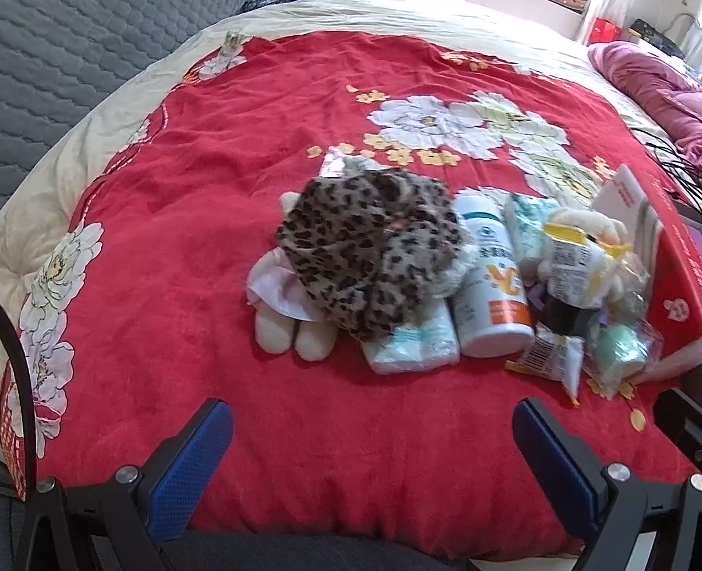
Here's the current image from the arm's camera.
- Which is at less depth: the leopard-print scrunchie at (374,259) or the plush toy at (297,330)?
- the leopard-print scrunchie
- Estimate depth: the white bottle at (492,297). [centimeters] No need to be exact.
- 19 centimeters
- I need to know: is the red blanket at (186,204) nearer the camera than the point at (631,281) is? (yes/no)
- no
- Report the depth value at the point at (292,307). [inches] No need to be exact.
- 7 inches
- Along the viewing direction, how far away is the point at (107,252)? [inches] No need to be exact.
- 9 inches
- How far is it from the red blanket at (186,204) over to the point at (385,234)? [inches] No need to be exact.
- 8 inches
